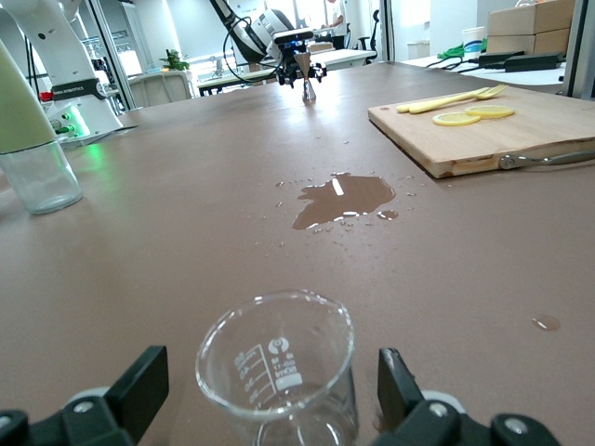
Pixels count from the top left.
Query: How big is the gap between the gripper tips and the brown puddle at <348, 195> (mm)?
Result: 217 millimeters
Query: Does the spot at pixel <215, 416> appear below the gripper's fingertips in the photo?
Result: yes
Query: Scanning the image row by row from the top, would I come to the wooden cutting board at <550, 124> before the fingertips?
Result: yes
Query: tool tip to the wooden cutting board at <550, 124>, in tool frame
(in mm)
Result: right 286 millimeters, up 141 millimeters, forward 239 millimeters
